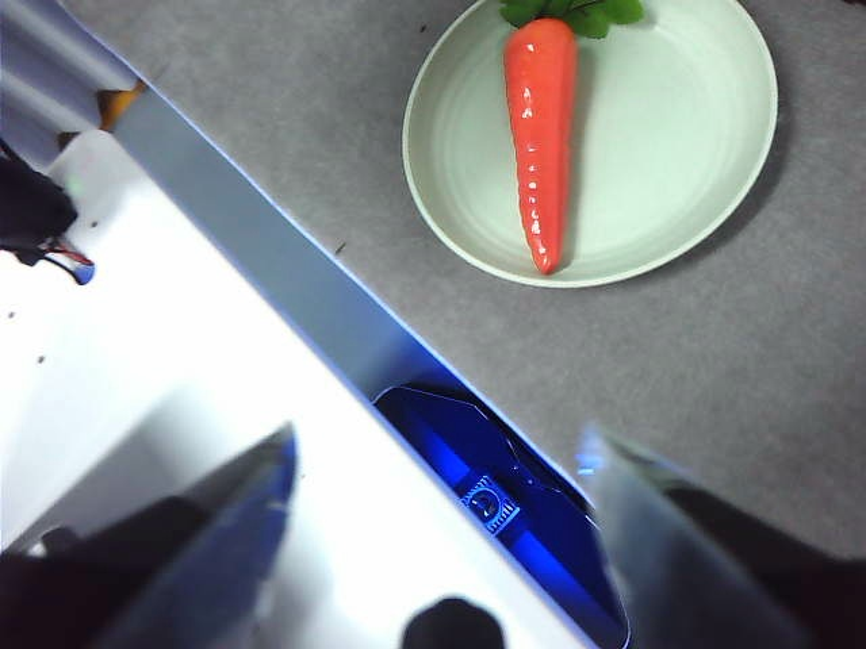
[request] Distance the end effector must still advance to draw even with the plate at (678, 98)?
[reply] Roughly 24.5 cm
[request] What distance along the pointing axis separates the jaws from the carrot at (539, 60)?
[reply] Roughly 24.1 cm
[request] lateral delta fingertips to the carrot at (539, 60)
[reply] 5.2 cm right
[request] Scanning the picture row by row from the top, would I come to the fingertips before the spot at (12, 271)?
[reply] No
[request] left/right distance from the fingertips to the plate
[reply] 13.0 cm right
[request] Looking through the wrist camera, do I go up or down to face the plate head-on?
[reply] Up
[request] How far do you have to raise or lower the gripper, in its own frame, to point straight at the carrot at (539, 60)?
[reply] 8.5 cm up
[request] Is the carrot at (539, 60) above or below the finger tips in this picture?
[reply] Above
